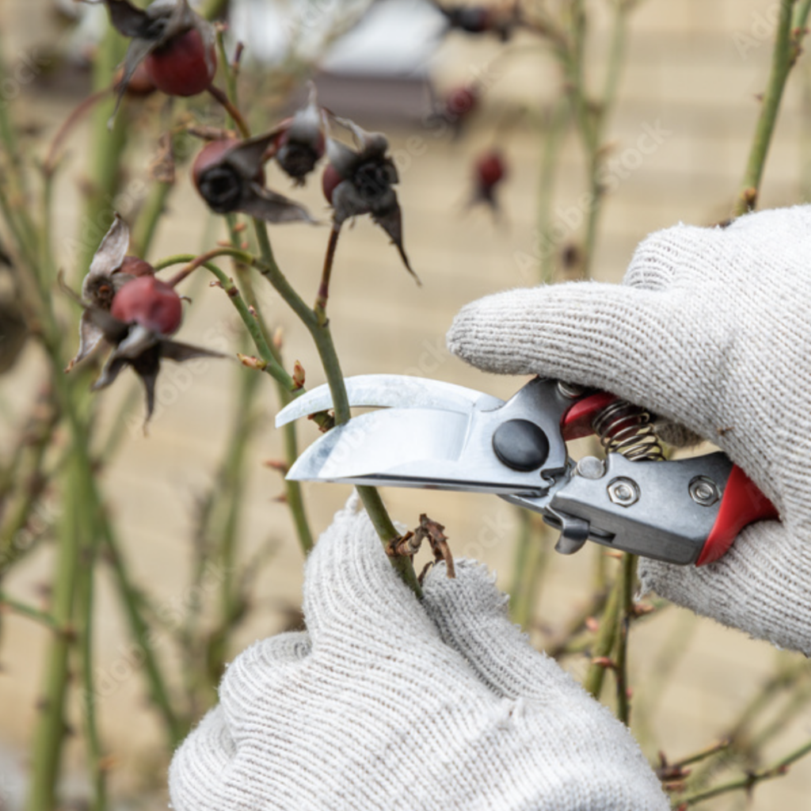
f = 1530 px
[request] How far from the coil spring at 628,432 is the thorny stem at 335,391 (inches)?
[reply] 3.0 inches.
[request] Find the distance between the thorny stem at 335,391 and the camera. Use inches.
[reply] 13.2 inches.
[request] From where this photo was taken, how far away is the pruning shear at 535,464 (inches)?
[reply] 14.0 inches.
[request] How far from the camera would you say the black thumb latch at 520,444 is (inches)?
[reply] 14.0 inches.
